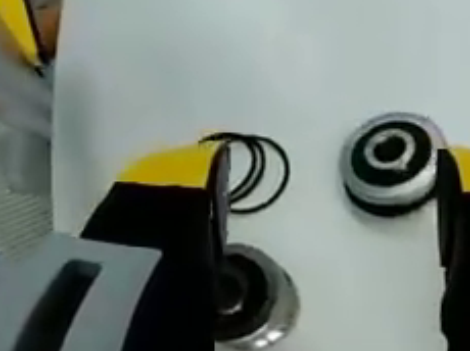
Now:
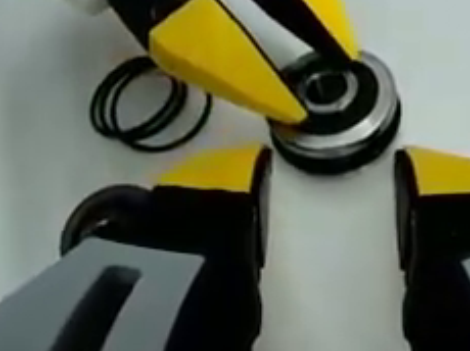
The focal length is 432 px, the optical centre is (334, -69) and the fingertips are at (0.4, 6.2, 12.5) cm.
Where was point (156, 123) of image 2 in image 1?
[243, 185]
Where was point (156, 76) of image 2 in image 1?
[236, 143]
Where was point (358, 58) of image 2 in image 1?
[414, 121]
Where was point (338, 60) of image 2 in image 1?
[397, 124]
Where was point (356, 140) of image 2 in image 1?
[414, 189]
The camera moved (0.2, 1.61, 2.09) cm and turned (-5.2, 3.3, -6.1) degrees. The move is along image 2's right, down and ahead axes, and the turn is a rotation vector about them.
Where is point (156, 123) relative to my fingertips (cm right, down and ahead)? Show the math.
Same point in image 1: (243, 185)
Lens distortion: too large to triangulate
Depth ≈ 14.1 cm
Right of the camera ≈ -6.7 cm
Down from the camera ≈ 7.2 cm
Offset = (right, down, depth) - fingertips = (-6.7, 7.2, 14.1) - (0.4, 6.2, 12.5) = (-7.1, 1.0, 1.6) cm
If I closed now, would that point be between the fingertips? no
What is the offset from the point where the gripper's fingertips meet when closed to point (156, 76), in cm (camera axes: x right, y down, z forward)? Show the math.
Same point in image 1: (236, 143)
Lens distortion: too large to triangulate
Depth ≈ 16.5 cm
Right of the camera ≈ -7.5 cm
Down from the camera ≈ 6.2 cm
Offset = (right, down, depth) - fingertips = (-7.5, 6.2, 16.5) - (0.4, 6.2, 12.5) = (-7.9, 0.0, 4.0) cm
If I closed now, would that point be between the fingertips? no
